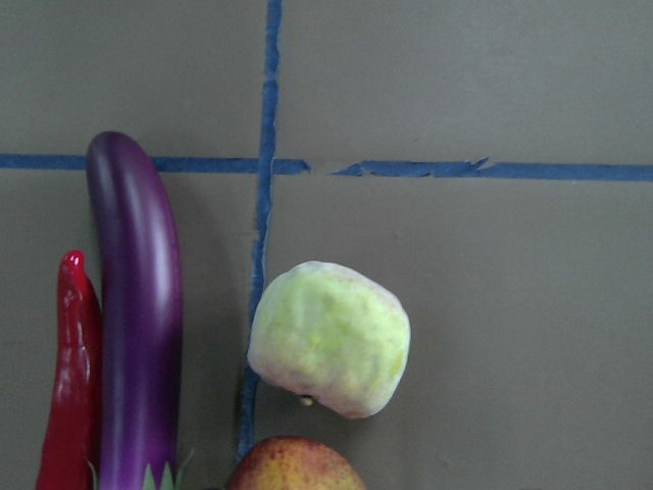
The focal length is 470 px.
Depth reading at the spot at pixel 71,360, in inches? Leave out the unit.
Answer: 10.0
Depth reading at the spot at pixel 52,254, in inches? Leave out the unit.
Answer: 11.6
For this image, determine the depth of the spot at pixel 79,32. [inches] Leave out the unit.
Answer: 12.8
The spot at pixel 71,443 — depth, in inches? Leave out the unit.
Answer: 9.8
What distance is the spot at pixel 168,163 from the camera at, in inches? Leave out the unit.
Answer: 11.9
